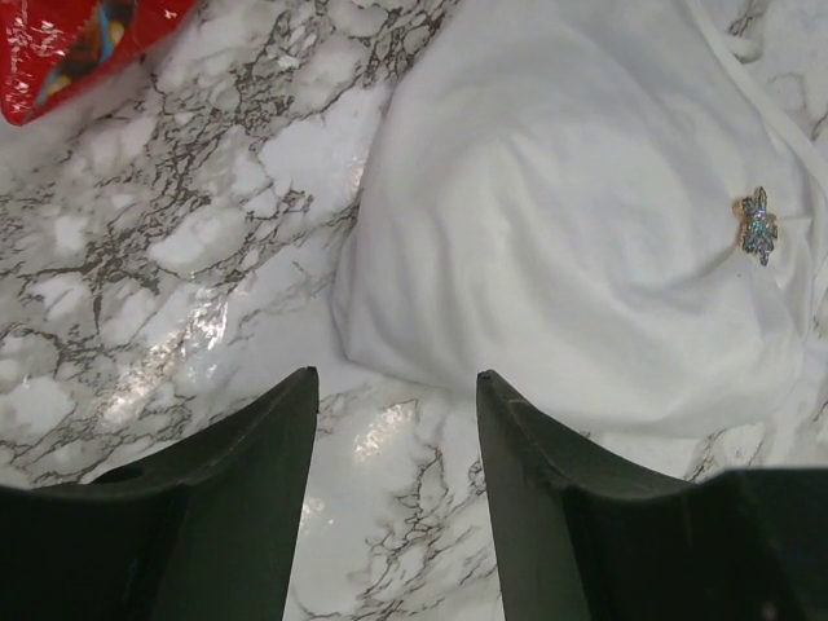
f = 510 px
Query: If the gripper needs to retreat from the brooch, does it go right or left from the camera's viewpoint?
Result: Left
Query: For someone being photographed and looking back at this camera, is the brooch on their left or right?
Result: Left
